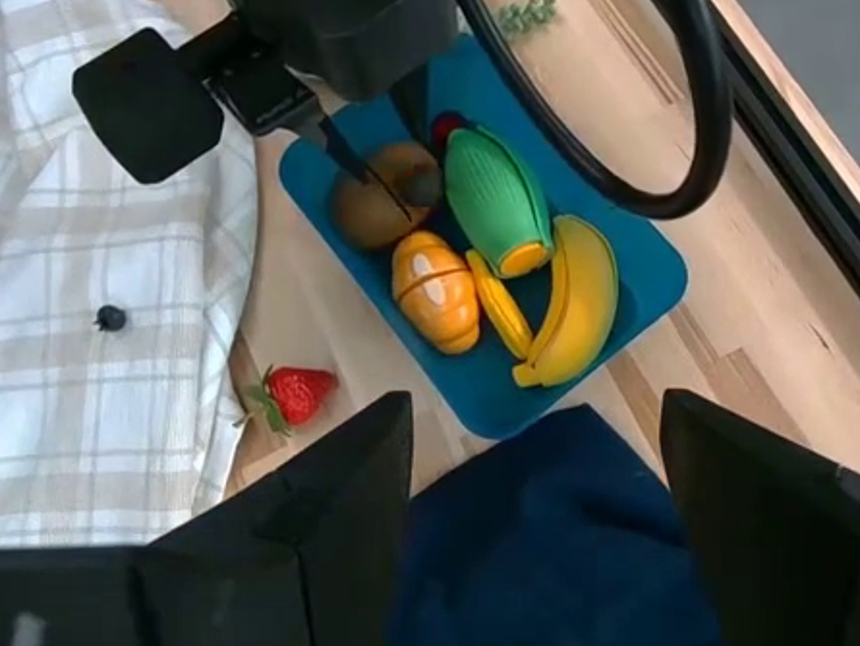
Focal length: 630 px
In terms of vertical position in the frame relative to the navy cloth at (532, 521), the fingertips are further up.
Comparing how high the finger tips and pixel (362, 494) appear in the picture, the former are higher.
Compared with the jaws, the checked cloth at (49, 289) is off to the left.
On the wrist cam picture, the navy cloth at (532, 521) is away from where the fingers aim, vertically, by 14.4 cm down.
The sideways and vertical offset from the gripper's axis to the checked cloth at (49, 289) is 26.4 cm left and 6.0 cm down.
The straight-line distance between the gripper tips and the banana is 21.8 cm.
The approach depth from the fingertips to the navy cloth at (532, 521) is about 14.9 cm.
